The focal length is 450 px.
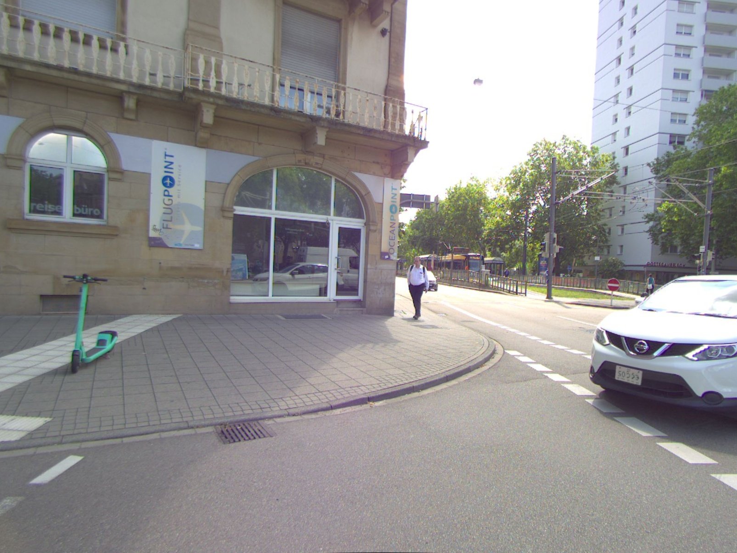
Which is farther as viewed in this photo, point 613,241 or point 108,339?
point 613,241

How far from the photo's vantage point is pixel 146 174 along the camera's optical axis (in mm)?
9934

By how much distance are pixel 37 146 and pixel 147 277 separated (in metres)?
3.14

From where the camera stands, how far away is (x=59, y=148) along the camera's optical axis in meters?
9.44

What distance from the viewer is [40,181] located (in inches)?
538

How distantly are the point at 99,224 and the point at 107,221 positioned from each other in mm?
175

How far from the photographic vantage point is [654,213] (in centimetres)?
5503

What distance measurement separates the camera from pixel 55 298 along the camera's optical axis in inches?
370

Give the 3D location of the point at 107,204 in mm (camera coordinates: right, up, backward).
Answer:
(-5417, 1441, -9667)

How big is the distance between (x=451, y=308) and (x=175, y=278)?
10.9m

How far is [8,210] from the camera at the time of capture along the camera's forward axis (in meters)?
8.88

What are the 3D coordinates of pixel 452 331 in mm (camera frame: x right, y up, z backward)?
(1898, -1199, -10203)

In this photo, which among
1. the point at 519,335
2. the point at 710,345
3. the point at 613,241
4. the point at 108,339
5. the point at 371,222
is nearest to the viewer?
the point at 710,345

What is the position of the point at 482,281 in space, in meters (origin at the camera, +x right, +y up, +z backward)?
(9.20, -0.42, -36.16)

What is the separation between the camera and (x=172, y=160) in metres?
10.1

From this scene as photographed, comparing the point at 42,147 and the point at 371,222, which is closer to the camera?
the point at 42,147

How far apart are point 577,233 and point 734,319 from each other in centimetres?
6824

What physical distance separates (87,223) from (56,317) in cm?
193

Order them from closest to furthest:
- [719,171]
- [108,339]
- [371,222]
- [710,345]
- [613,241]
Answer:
[710,345]
[108,339]
[371,222]
[719,171]
[613,241]

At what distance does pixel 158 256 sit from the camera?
1013 centimetres

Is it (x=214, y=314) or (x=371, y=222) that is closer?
(x=214, y=314)

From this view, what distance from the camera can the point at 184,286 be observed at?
10.4 m

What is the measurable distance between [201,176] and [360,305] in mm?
5079
